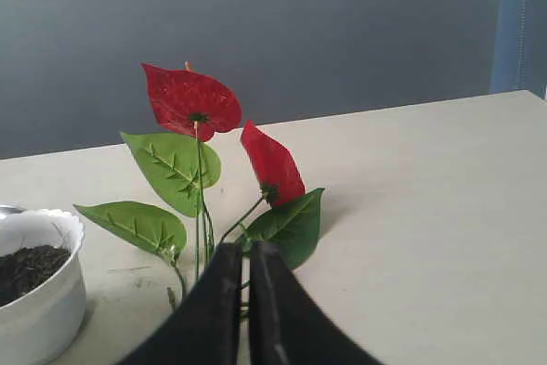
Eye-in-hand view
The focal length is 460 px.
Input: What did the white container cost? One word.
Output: Unknown
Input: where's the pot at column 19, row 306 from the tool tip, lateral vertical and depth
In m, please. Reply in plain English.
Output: The move is 0.150 meters left, 0.132 meters down and 0.153 meters forward.
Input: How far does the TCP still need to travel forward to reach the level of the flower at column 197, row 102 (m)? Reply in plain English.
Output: Estimated 0.342 meters.
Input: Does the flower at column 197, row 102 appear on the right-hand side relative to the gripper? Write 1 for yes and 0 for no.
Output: 0
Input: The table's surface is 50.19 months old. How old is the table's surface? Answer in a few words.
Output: 50.19 months
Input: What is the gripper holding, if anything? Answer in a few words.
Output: Nothing clearly visible
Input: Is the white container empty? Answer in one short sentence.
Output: No, it has dark, soil-like material in it.
